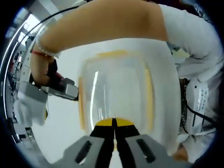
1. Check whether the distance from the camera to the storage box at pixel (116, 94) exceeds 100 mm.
Yes
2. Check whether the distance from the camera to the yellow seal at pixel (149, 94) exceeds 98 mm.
Yes
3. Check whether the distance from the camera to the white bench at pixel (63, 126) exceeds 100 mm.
Yes
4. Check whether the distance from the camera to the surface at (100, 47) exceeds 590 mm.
No
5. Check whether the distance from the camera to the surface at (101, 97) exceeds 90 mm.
Yes
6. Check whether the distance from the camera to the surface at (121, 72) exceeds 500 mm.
No
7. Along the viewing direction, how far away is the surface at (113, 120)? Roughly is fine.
Around 98 mm
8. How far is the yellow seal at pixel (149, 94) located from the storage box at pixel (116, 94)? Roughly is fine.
Around 98 mm
